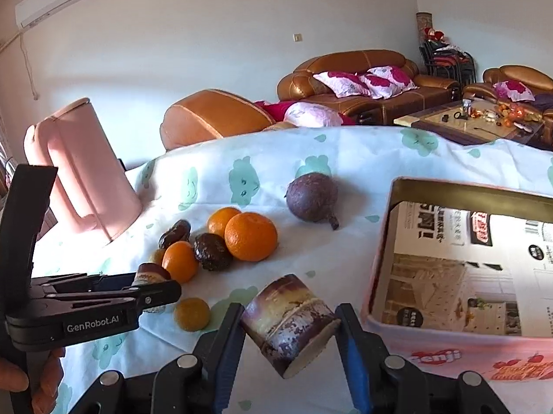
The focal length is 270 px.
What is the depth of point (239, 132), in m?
1.086
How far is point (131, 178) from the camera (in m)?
0.441
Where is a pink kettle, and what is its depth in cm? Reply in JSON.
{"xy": [94, 200], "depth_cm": 30.4}
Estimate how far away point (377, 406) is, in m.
0.061
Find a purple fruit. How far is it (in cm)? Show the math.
Pixel: (312, 194)
Edge pixels: (287, 202), (336, 200)
Size in the image = sqrt((336 - 287)^2 + (202 - 200)^2) = 49 px
Real size ≈ 4.7 cm
Distance = focal length * real size / size in the image = 270 * 4.7 / 49 = 25.9 cm
